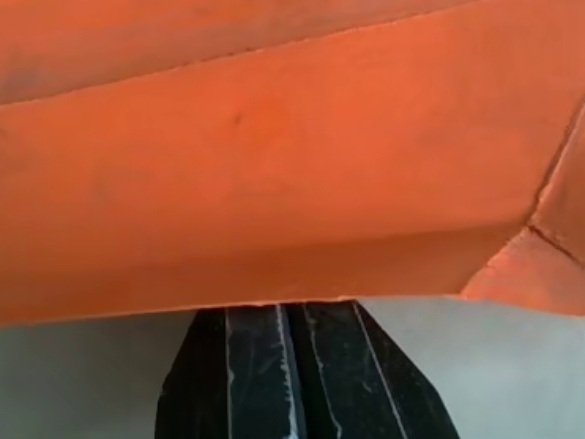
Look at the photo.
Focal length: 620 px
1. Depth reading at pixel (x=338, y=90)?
10.8cm
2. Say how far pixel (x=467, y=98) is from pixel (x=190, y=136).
4.8cm
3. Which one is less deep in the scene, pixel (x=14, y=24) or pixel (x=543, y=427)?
pixel (x=543, y=427)
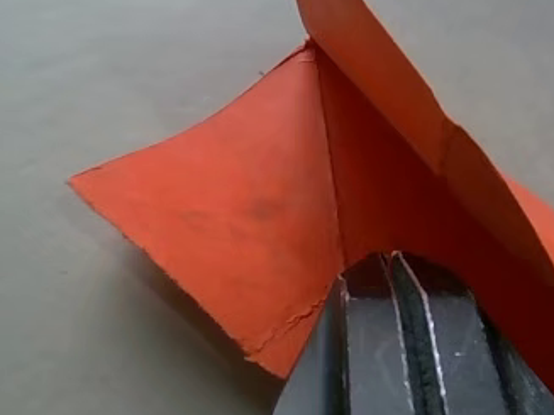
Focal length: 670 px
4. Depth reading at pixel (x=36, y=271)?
11.4cm
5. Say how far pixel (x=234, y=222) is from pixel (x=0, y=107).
5.5cm
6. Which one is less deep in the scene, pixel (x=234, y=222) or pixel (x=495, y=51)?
pixel (x=234, y=222)
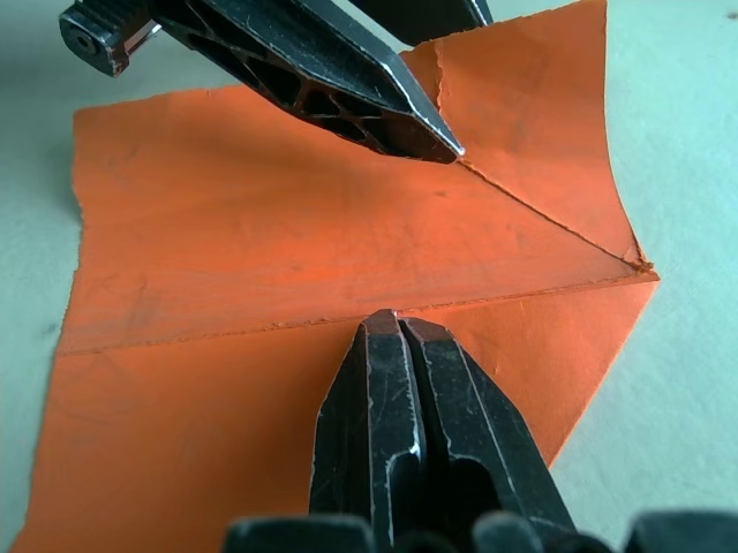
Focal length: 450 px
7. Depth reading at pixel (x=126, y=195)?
12.9cm
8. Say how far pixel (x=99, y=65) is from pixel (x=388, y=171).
7.9cm
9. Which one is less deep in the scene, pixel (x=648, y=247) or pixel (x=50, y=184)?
pixel (x=648, y=247)
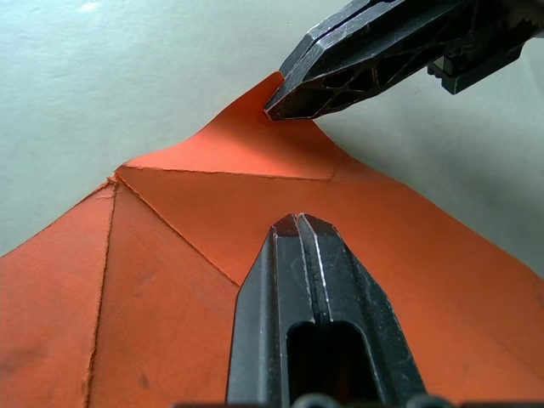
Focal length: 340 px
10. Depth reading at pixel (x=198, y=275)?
9.2cm
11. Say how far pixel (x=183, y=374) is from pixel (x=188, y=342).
0.7cm
